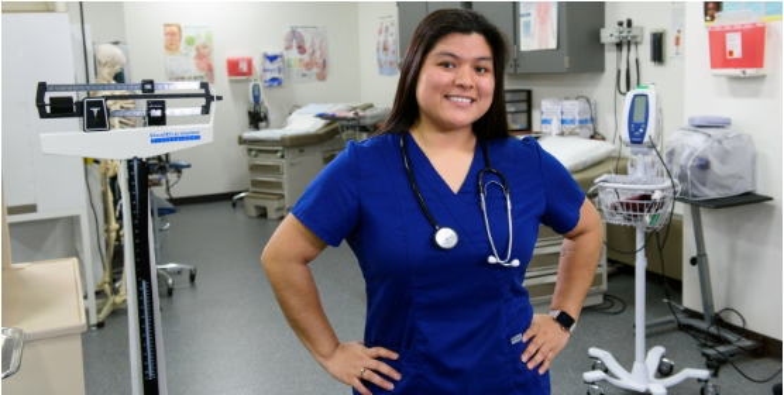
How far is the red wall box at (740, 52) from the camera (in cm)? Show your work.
Edge pixels: (708, 49), (765, 49)
Physical size ~ 22.8 cm
Size in the image = 765 - 708 = 57 px
Focal length ~ 720 px
Distance = focal length * physical size / size in the image = 720 * 22.8 / 57 = 288.0 cm
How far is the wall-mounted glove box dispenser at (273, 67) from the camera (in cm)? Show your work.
Edge pixels: (272, 53), (272, 87)
Physical size ~ 34.3 cm
Size in the image = 87 - 53 = 34 px
Distance = focal length * physical size / size in the image = 720 * 34.3 / 34 = 726.4 cm
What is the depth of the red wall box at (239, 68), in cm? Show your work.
Edge pixels: (226, 67), (253, 67)
Physical size ~ 25.9 cm
Size in the image = 253 - 226 = 27 px
Distance = focal length * physical size / size in the image = 720 * 25.9 / 27 = 690.7 cm
